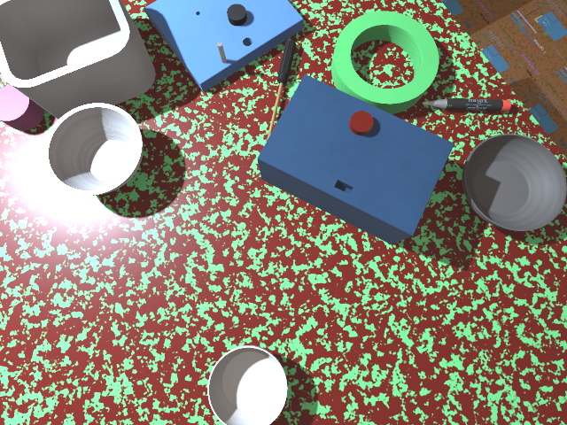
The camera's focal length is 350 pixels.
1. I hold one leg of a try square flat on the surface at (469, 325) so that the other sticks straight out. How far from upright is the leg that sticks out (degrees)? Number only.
0
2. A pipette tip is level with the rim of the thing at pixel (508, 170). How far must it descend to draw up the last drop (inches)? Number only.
1
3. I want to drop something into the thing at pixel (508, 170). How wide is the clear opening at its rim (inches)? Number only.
4
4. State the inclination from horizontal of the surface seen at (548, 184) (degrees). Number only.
48
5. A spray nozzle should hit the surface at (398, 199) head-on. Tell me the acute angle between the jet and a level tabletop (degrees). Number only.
90
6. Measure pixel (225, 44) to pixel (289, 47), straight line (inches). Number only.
3
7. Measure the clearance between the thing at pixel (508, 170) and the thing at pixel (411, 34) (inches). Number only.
3
